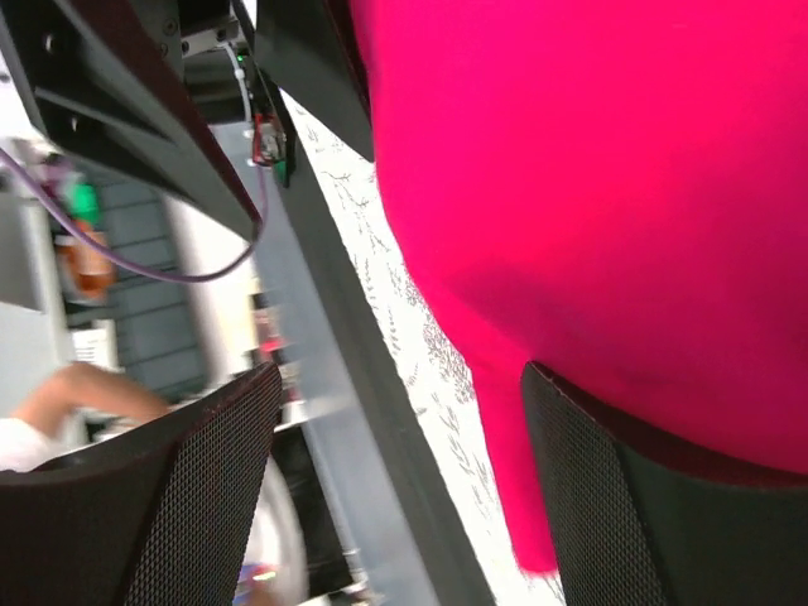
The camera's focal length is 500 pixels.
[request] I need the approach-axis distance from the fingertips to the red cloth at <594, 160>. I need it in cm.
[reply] 1.0cm.
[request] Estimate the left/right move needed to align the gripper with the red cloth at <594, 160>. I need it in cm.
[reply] Right 4.2cm.
